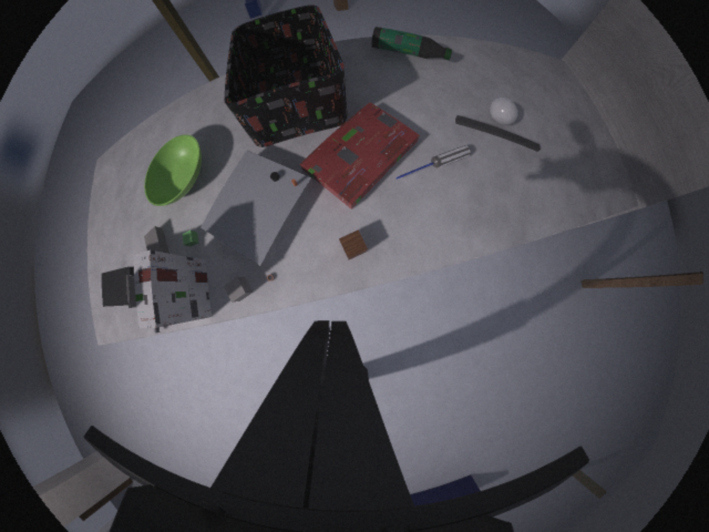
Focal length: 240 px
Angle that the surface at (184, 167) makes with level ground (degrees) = 1°
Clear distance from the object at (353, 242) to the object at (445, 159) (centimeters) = 10.3cm
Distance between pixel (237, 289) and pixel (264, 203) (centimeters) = 13.1cm
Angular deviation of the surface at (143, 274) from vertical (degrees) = 90°
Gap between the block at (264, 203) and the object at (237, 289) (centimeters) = 3.2cm
